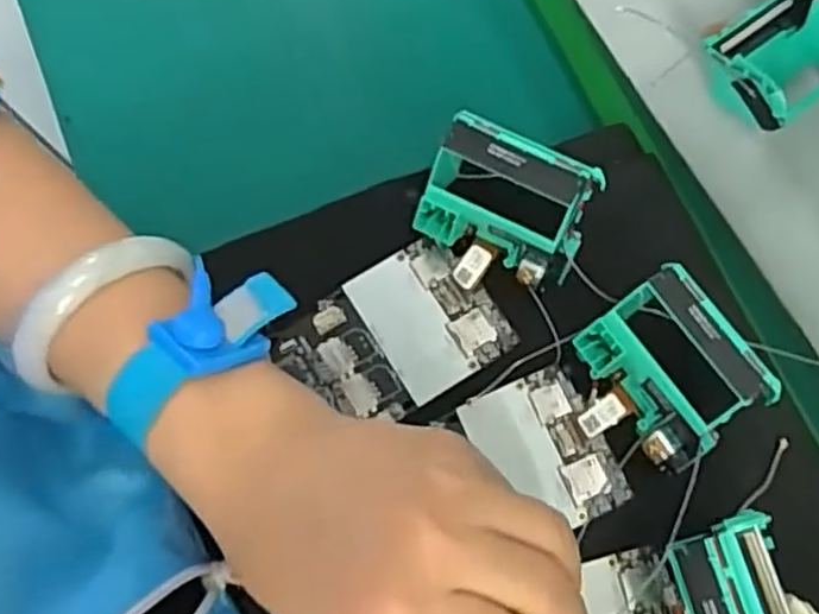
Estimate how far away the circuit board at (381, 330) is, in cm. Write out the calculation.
Endpoints: (293, 376), (462, 259)
Actual size ~ 9.0 cm
Apparent size = sqrt((462 - 293)**2 + (376 - 259)**2) = 206 px
Focal length ~ 800 px
Depth = focal length * actual size / apparent size = 800 * 9.0 / 206 = 35.0 cm
